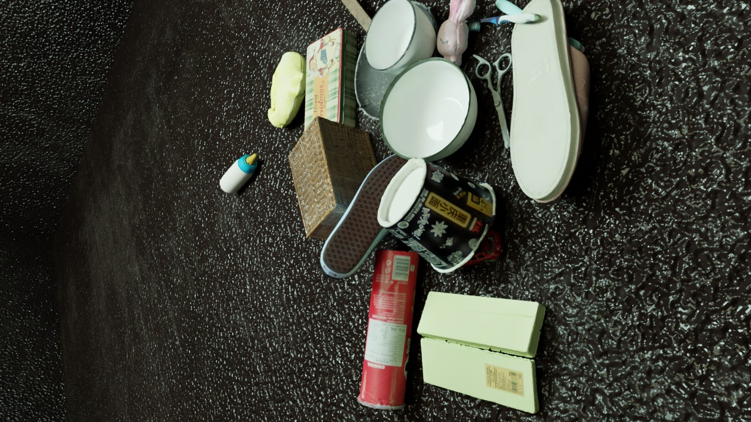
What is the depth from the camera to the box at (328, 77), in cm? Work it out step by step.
Opposite edges: (339, 27), (336, 122)
Real size across the view ≈ 18.7 cm
Size in pixels = √((339 - 336)² + (122 - 27)²) = 95 px
Focal length ≈ 540 px
Depth = focal length · real size / size in pixels = 540 · 18.7 / 95 = 106.3 cm
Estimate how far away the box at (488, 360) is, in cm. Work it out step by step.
Opposite edges: (416, 331), (540, 331)
Real size across the view ≈ 16.4 cm
Size in pixels = 540 - 416 = 124 px
Depth = focal length · real size / size in pixels = 540 · 16.4 / 124 = 71.4 cm
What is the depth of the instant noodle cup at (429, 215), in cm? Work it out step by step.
Opposite edges: (387, 185), (484, 238)
Real size across the view ≈ 14.9 cm
Size in pixels = √((484 - 387)² + (238 - 185)²) = 111 px
Depth = focal length · real size / size in pixels = 540 · 14.9 / 111 = 72.5 cm
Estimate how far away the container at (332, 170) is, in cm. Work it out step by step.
Opposite edges: (368, 133), (305, 230)
Real size across the view ≈ 20.2 cm
Size in pixels = √((368 - 305)² + (230 - 133)²) = 116 px
Depth = focal length · real size / size in pixels = 540 · 20.2 / 116 = 94.0 cm
